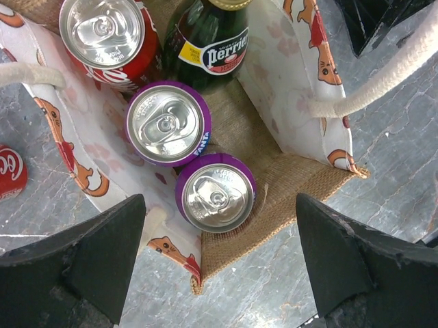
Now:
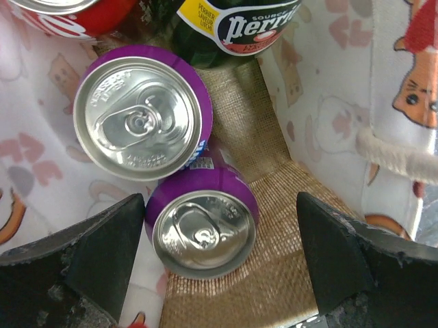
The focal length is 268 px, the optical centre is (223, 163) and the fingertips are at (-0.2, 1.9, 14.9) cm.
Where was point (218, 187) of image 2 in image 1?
[220, 161]
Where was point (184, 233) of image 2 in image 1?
[203, 198]
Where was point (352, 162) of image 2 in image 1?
[313, 126]
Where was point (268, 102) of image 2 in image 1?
[256, 114]
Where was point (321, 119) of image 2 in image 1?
[289, 107]
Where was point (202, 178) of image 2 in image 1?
[210, 158]
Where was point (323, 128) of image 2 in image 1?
[292, 112]
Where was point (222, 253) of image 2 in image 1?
[234, 211]
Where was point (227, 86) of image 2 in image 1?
[222, 107]
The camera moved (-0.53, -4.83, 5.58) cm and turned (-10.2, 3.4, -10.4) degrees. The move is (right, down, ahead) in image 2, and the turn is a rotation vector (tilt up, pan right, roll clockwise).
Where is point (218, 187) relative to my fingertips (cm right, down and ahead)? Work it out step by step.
Match in image 1: (220, 161)
Lens distortion: small
With the camera's turn undone = (220, 161) rotated by (10.2, -3.4, 10.4) degrees = (209, 111)
Shift in y = 111 - 187 = -76 px
Pixels from centre = 111 - 163 = -52 px
Depth = (focal length * move down - pixels from centre * move ahead) / shift = (268 * (-4.83) - (-52) * 5.58) / (-76) = (-1294.44 - (-290.16)) / (-76) = -1004.28 / (-76) = 13.2 cm
Right of the camera = (x - centre x) * depth / focal length = (218 - 223) * 13.2 / 268 = -0.2 cm
Down from the camera = (y - centre y) * depth / focal length = (187 - 163) * 13.2 / 268 = 1.2 cm
From the fingertips = (right, down, depth) - fingertips = (-0.2, 1.2, 13.2) - (-0.2, 1.9, 14.9) = (0.0, -0.7, -1.7) cm
Between the fingers? maybe
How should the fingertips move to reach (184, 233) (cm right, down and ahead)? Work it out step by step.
Match in image 1: (203, 198)
Lens distortion: small
With the camera's turn undone = (203, 198) rotated by (10.2, -3.4, 10.4) degrees = (185, 145)
Shift in y = 145 - 233 = -88 px
Pixels from centre = 145 - 163 = -18 px
Depth = (focal length * move down - pixels from centre * move ahead) / shift = (268 * (-4.83) - (-18) * 5.58) / (-88) = (-1294.44 - (-100.44)) / (-88) = -1194 / (-88) = 13.6 cm
Right of the camera = (x - centre x) * depth / focal length = (184 - 223) * 13.6 / 268 = -2.0 cm
Down from the camera = (y - centre y) * depth / focal length = (233 - 163) * 13.6 / 268 = 3.6 cm
From the fingertips = (right, down, depth) - fingertips = (-2.0, 3.6, 13.6) - (-0.2, 1.9, 14.9) = (-1.8, 1.7, -1.3) cm
Between the fingers? yes
